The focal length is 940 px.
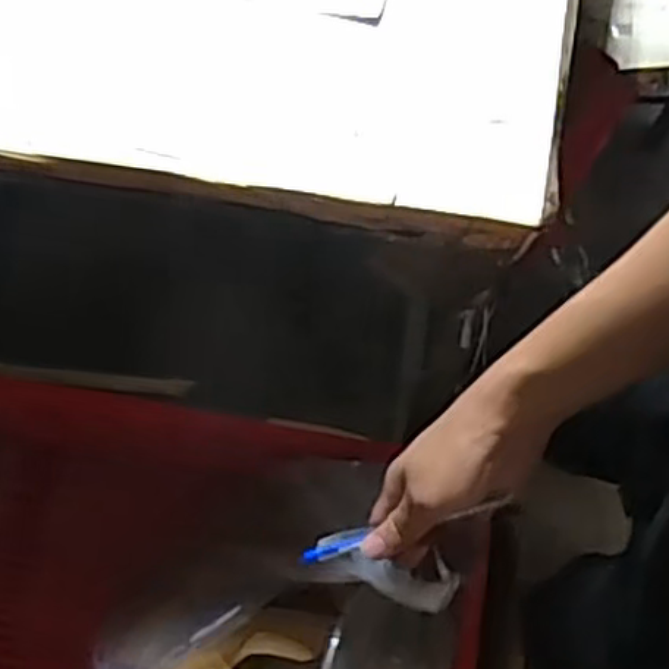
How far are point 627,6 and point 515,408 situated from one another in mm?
591

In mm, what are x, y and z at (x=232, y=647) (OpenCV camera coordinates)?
(-87, 265, 766)

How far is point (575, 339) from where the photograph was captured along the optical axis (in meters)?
0.49

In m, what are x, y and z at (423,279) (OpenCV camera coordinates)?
(0.057, -0.034, 0.625)

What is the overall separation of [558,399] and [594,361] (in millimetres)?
33

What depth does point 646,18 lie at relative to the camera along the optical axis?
0.95m

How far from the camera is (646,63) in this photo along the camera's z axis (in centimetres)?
94.4

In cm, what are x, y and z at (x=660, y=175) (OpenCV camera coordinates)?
(52.9, -25.5, 160.4)

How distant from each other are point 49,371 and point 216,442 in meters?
0.50

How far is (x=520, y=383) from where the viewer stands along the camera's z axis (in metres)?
0.51

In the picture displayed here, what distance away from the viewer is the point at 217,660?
76.7 centimetres

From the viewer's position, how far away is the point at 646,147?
5.275ft

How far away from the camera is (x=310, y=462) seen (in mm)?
890

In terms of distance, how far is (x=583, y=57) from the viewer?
0.96 m

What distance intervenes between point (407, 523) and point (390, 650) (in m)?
0.26

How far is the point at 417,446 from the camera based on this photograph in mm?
546
